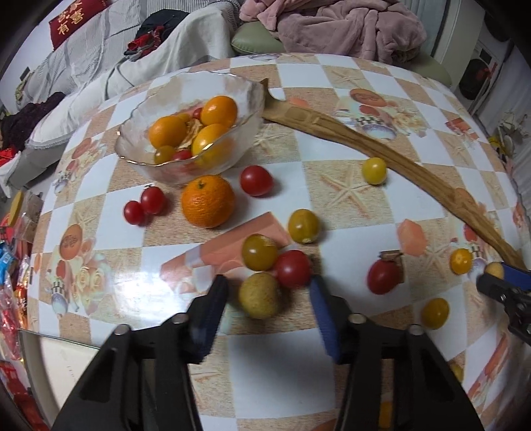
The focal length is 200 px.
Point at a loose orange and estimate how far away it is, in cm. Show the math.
Position in the image: (208, 201)
Edge pixels: (180, 205), (235, 198)
Size in pixels = sqrt((235 - 180)^2 + (205 - 198)^2) = 55 px
Real size: about 3.6 cm
Depth = focal length * real size / size in pixels = 200 * 3.6 / 55 = 13.1 cm
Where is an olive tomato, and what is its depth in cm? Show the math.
Position in the image: (260, 252)
Edge pixels: (242, 245), (275, 261)
Size in pixels = sqrt((275 - 242)^2 + (261 - 245)^2) = 37 px
Real size: about 2.2 cm
Depth = focal length * real size / size in pixels = 200 * 2.2 / 37 = 11.9 cm
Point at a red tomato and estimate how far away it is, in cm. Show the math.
Position in the image: (293, 268)
Edge pixels: (285, 287), (302, 251)
Size in pixels = sqrt((302 - 285)^2 + (287 - 251)^2) = 40 px
Real size: about 2.3 cm
Depth = focal length * real size / size in pixels = 200 * 2.3 / 40 = 11.5 cm
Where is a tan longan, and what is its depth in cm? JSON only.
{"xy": [260, 294], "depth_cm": 10.4}
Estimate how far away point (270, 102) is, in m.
0.187
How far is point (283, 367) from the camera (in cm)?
10.6
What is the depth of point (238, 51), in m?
0.559
